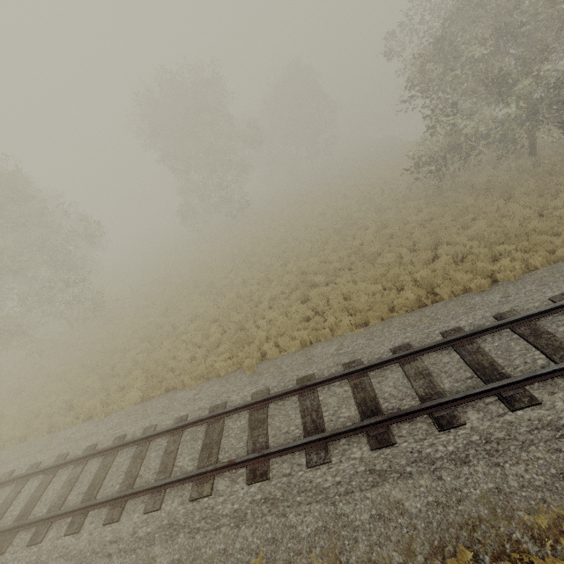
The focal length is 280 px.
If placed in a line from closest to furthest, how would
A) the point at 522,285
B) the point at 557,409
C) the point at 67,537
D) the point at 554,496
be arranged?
the point at 554,496 → the point at 557,409 → the point at 67,537 → the point at 522,285

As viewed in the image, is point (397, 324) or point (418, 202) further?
point (418, 202)

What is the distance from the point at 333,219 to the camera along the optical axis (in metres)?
20.6

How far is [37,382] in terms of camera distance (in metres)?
15.4

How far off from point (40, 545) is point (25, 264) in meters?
16.4

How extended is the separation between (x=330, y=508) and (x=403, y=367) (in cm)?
352

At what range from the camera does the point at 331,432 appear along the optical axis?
617 cm

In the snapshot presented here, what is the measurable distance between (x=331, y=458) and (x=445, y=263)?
339 inches

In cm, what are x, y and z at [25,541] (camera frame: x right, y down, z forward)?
(-632, 640, 696)

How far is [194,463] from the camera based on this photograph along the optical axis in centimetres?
705

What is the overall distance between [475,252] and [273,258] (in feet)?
34.8

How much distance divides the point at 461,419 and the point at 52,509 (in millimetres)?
10282

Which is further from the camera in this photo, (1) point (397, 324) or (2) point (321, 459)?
(1) point (397, 324)

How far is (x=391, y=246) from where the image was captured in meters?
14.1

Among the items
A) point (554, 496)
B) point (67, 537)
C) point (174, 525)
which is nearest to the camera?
point (554, 496)

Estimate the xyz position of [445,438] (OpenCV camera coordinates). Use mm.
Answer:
(3161, 3025, 5453)

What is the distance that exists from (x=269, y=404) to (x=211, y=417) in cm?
170

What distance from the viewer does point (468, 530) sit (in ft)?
14.5

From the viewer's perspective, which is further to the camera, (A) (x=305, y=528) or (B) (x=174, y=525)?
(B) (x=174, y=525)

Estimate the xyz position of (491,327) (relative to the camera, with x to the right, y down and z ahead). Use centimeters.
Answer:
(517, 112, 696)

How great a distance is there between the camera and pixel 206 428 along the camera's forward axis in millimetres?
7797

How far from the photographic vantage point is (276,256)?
18.4 metres

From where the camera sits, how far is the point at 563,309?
6.79 meters
